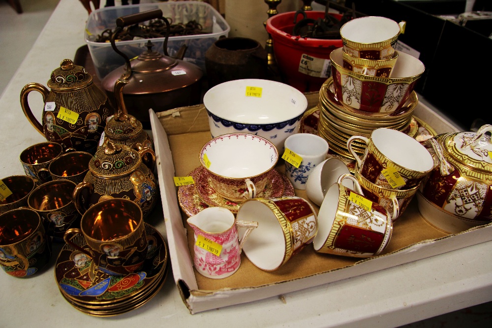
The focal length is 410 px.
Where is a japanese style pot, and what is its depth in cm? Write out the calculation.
Position in the image: (70, 108)
Edges: (50, 78), (96, 148)
Size in the image = sqrt((96 - 50)**2 + (148 - 78)**2) = 84 px
Real size ~ 12.0 cm
Distance from the camera = focal length * real size / size in the image = 410 * 12.0 / 84 = 58.6 cm
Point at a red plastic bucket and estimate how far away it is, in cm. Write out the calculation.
Position in the image: (301, 52)
Edges: (281, 14), (320, 88)
Size in the image = sqrt((320 - 281)**2 + (88 - 14)**2) = 84 px
Real size ~ 14.4 cm
Distance from the camera = focal length * real size / size in the image = 410 * 14.4 / 84 = 70.3 cm
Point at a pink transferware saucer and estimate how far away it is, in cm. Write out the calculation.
Position in the image: (212, 198)
Edges: (177, 196), (292, 186)
Size in the image = sqrt((292 - 177)**2 + (196 - 186)**2) = 115 px
Real size ~ 15.6 cm
Distance from the camera = focal length * real size / size in the image = 410 * 15.6 / 115 = 55.6 cm
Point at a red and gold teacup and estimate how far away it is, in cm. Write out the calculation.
Position in the image: (351, 223)
Edges: (324, 197), (381, 251)
Size in the image = sqrt((381 - 324)**2 + (251 - 197)**2) = 79 px
Real size ~ 9.0 cm
Distance from the camera = focal length * real size / size in the image = 410 * 9.0 / 79 = 46.7 cm
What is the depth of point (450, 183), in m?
0.51
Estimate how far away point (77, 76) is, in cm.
58.4
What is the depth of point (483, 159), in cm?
49.7
